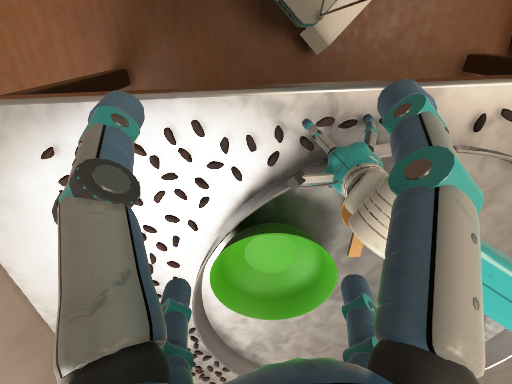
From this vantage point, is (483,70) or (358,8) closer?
(358,8)

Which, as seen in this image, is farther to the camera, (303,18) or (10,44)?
(10,44)

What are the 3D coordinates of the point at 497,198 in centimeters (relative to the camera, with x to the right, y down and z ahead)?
(48.9, 1.3, 52.0)

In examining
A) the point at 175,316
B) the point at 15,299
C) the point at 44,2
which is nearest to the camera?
the point at 175,316

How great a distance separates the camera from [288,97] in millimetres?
430

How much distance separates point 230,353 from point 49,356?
228.3cm

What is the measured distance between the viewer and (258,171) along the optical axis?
50.1 centimetres

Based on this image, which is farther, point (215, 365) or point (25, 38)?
point (25, 38)

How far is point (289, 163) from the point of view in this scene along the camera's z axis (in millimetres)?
492

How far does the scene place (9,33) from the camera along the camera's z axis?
1.07m

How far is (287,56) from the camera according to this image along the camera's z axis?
110.7cm

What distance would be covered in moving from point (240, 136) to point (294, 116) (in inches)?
4.00

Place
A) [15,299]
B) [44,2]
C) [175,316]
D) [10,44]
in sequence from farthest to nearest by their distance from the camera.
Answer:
[15,299]
[10,44]
[44,2]
[175,316]

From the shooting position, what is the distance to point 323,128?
457 millimetres

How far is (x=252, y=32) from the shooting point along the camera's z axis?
1.06m

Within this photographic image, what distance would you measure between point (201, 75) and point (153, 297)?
48.94 inches

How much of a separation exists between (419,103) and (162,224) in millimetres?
566

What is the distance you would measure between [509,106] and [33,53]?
5.262 feet

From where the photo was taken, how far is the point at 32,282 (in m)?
0.67

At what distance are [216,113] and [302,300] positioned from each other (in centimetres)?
45.0

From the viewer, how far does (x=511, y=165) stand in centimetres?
48.2

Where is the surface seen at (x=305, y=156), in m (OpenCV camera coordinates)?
(0.093, -0.067, 0.485)

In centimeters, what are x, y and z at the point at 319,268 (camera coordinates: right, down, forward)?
(14.2, 17.1, 57.5)
